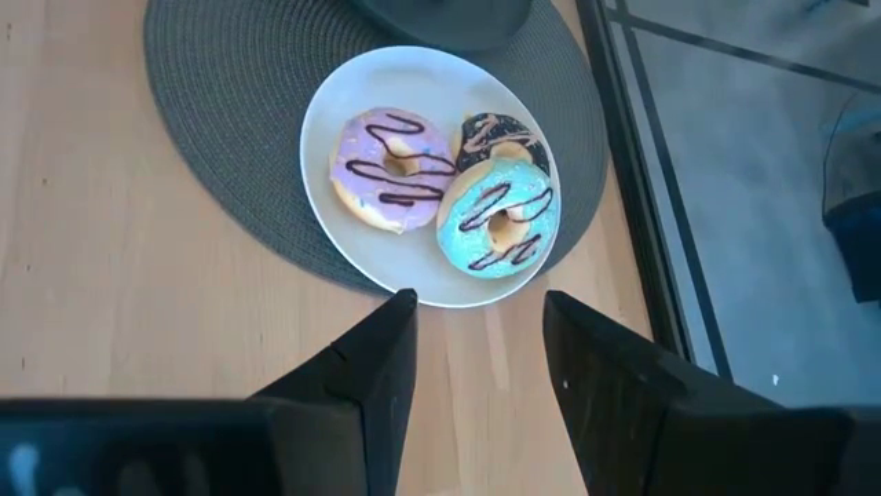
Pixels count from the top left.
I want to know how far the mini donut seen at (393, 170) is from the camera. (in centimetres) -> 28.8
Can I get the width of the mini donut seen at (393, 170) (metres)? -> 0.073
